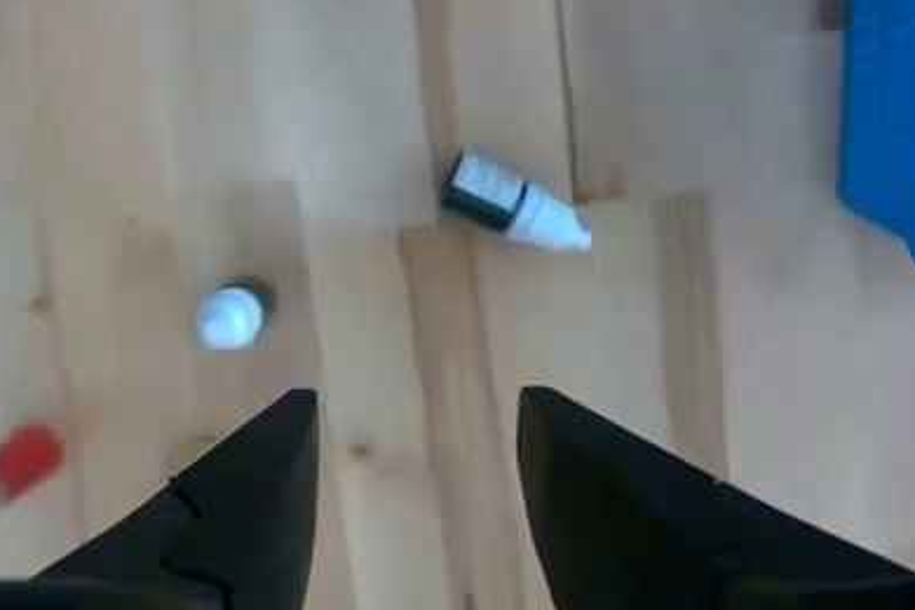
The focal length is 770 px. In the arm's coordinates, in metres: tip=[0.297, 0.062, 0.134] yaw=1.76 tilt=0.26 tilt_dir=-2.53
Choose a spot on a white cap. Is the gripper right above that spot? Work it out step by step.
White cap: pixel (231, 315)
Spot straight below the gripper: (442, 302)
Offset right in the picture ≈ -0.059 m
Offset up in the picture ≈ 0.000 m
Picture right, in the arm's axes = (cos(yaw), sin(yaw)) = (cos(1.76), sin(1.76)) = (-0.188, 0.982)
Picture up, in the arm's axes = (-sin(yaw), cos(yaw)) = (-0.982, -0.188)
Move = offset right * picture right + offset up * picture up = -0.059 * (-0.188, 0.982) + 0.000 * (-0.982, -0.188) = (0.011, -0.058) m
New position = tip + move = (0.297, 0.062) + (0.011, -0.058) = (0.308, 0.004) m
Length of the move = sqrt(0.011^2 + (-0.058)^2) = 0.059 m
Lined up (within 0.02 m)? 0.059 >= 0.02, so no
